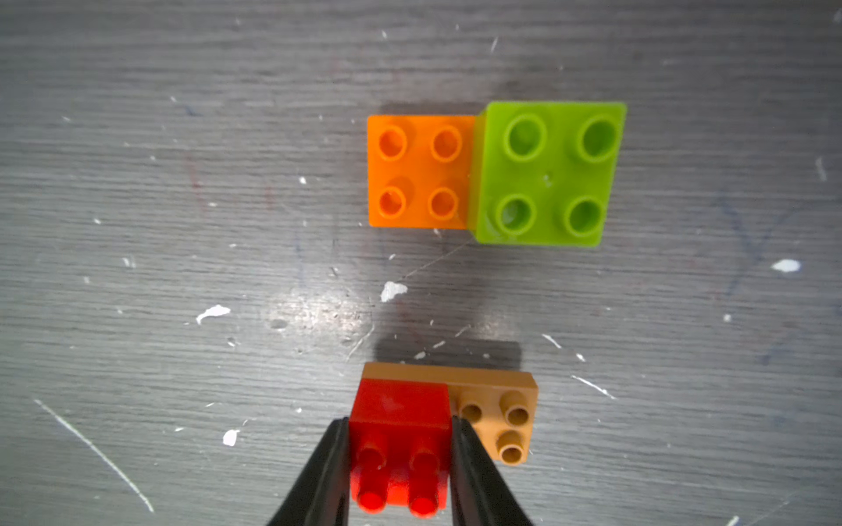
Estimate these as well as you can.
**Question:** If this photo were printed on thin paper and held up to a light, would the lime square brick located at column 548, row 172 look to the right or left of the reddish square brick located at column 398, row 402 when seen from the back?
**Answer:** Left.

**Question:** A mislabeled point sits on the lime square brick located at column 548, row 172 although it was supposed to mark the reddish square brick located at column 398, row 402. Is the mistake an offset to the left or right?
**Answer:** Right.

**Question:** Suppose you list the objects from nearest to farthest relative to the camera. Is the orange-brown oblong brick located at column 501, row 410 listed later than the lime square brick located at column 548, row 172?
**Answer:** Yes.

